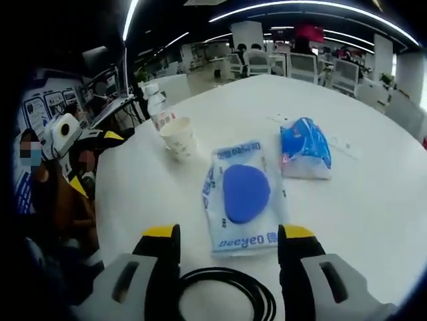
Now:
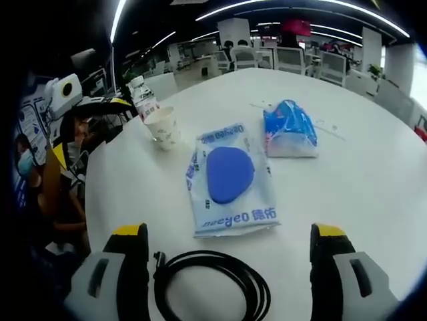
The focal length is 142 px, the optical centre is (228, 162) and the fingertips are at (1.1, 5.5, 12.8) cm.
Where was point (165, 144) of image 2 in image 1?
[180, 156]
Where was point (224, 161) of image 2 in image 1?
[241, 180]
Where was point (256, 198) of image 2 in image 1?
[271, 220]
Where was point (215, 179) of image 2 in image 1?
[231, 198]
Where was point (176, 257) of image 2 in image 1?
[192, 272]
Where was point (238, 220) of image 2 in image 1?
[254, 242]
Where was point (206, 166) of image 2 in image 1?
[223, 183]
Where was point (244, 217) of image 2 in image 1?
[259, 239]
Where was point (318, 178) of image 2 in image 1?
[330, 201]
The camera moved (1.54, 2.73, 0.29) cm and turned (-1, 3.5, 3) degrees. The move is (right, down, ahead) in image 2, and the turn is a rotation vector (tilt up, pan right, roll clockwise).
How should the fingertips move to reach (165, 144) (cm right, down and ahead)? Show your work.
Match in image 1: (180, 156)
Lens distortion: too large to triangulate
Depth by eye ≈ 28.6 cm
Right of the camera ≈ -13.9 cm
Down from the camera ≈ -4.1 cm
From the fingertips = (right, down, depth) − fingertips = (-13.9, -4.1, 28.6) − (1.1, 5.5, 12.8) = (-15.0, -9.6, 15.8) cm
Would the fingertips close on that exact spot? no
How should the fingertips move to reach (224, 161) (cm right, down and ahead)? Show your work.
Match in image 1: (241, 180)
Lens distortion: small
With the camera's turn undone = (241, 180) rotated by (1, -3.5, -3) degrees = (233, 177)
Disparity in y = 177 − 161 = 16 px
Pixels from centre = 177 − 162 = 15 px
Depth = (focal length × move down − pixels from centre × move ahead) / disparity = (142 × 2.73 − 15 × 0.29) / 16 = (387.66 − 4.35) / 16 = 383.31 / 16 = 24.0 cm
Right of the camera = (x − centre x) × depth / focal length = (224 − 228) × 24.0 / 142 = -0.7 cm
Down from the camera = (y − centre y) × depth / focal length = (161 − 162) × 24.0 / 142 = -0.2 cm
From the fingertips = (right, down, depth) − fingertips = (-0.7, -0.2, 24.0) − (1.1, 5.5, 12.8) = (-1.8, -5.7, 11.2) cm
Would the fingertips close on that exact spot? no
